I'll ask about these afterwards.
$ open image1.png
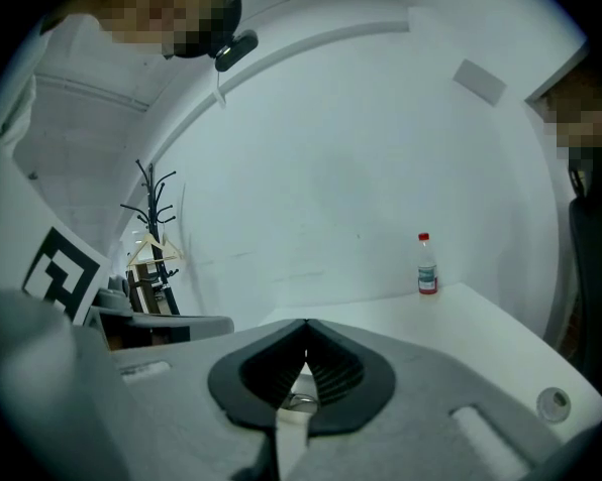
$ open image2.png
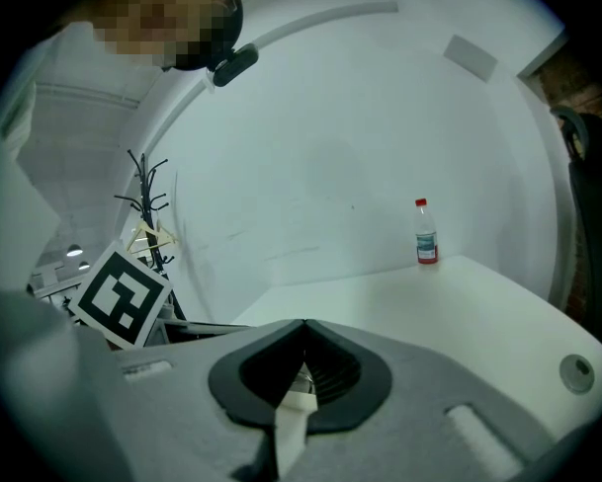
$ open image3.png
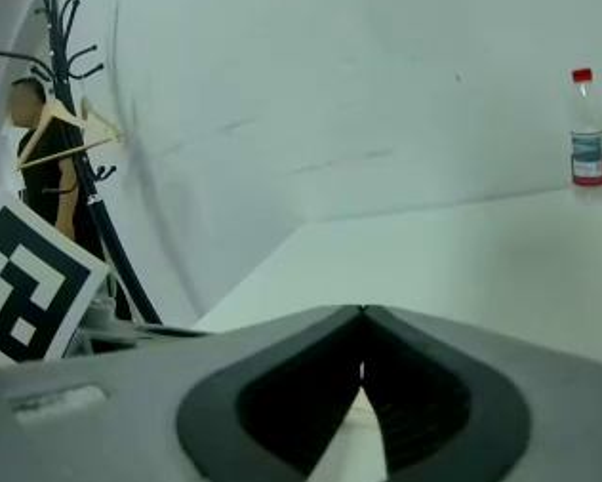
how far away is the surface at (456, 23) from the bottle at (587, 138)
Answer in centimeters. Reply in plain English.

Estimated: 31.7 cm.

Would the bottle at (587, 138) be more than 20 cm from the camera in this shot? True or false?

True.

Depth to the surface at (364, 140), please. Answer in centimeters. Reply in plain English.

Somewhere near 57.7 cm.

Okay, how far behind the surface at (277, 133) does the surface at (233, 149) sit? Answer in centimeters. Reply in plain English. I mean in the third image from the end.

by 10.3 cm

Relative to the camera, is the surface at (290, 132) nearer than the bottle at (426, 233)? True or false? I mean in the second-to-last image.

False.

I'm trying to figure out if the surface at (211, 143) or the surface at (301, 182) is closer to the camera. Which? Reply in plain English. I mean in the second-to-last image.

The surface at (301, 182) sits closer.

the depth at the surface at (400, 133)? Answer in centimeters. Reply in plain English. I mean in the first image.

45.3 cm from the camera.

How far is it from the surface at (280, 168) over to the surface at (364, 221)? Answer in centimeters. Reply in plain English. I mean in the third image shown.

Around 25.6 cm.

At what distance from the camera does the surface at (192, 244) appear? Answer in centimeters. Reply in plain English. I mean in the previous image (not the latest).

The depth is 88.4 cm.

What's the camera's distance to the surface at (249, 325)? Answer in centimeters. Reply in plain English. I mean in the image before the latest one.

The camera is 41.1 cm from the surface at (249, 325).

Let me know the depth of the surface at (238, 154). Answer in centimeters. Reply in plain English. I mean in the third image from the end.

Close to 73.0 cm.

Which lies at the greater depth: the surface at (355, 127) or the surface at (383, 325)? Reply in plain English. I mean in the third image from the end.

Farther: the surface at (355, 127)

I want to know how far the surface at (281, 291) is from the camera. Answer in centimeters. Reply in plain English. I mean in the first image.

Around 68.7 cm.

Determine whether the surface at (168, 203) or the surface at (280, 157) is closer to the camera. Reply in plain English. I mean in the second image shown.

The surface at (280, 157) is in front.

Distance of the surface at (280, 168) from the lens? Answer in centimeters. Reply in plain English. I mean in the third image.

It's roughly 72.2 cm from the lens.

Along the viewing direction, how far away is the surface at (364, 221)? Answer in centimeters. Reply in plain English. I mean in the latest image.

Depth: 63.8 cm.

